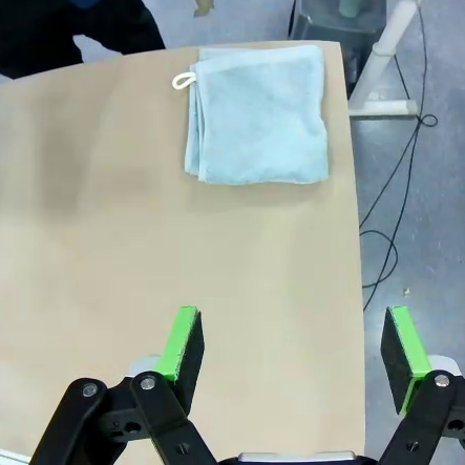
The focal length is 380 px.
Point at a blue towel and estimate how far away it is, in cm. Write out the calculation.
Pixel: (257, 131)
Opposite edges: (190, 119), (320, 114)
Apparent size = sqrt((320 - 190)^2 + (119 - 114)^2) = 130 px
True size ≈ 16.6 cm
Depth = focal length * true size / apparent size = 380 * 16.6 / 130 = 48.5 cm
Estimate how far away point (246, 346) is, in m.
0.45
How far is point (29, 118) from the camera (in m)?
0.47
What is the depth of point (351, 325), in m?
0.45
